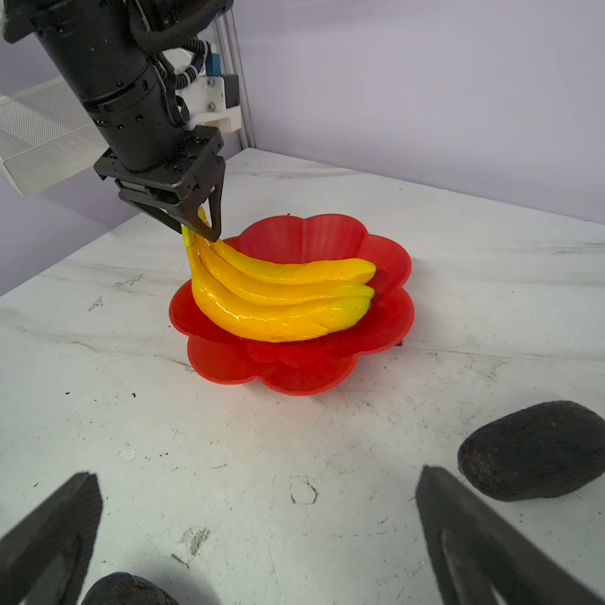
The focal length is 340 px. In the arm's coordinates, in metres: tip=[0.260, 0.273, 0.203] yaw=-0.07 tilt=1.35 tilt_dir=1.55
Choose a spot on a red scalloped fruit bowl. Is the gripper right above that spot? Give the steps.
Red scalloped fruit bowl: pixel (299, 368)
Spot straight below the gripper: below the image
Gap right in the image ~ 0.012 m
Gap up in the image ~ 0.173 m
Image right, in the arm's axes = (cos(yaw), sin(yaw)) = (cos(-0.07), sin(-0.07)) = (0.998, -0.070)
Image up, in the arm's axes = (-sin(yaw), cos(yaw)) = (0.070, 0.998)
Move = gap right * image right + gap up * image up = 0.012 * (0.998, -0.070) + 0.173 * (0.070, 0.998) = (0.024, 0.172) m
Target = tip + move = (0.260, 0.273) + (0.024, 0.172) = (0.284, 0.445) m
Distance to move = sqrt(0.024**2 + 0.172**2) = 0.174 m
Lined up (within 0.02 m)? 0.174 >= 0.02, so no
